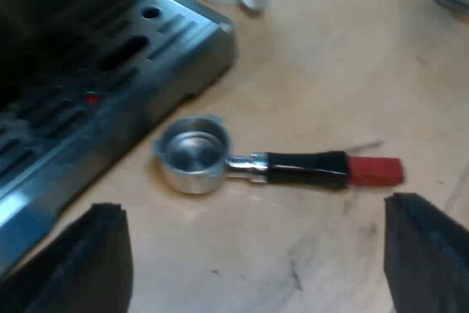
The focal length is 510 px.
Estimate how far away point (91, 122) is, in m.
0.391
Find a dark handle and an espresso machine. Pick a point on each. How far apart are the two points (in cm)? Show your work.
Dark handle: at (325, 169), depth ≈ 42.4 cm
Espresso machine: at (88, 49), depth ≈ 44.3 cm
Offset in the image plane ≈ 22.7 cm
Depth offset = 44.3 − 42.4 = 1.9 cm
Straight-line distance = √(offset in the image plane² + depth offset²) = √(22.7² + 1.9²) = 22.8 cm
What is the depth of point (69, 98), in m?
0.404
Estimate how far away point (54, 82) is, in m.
0.413
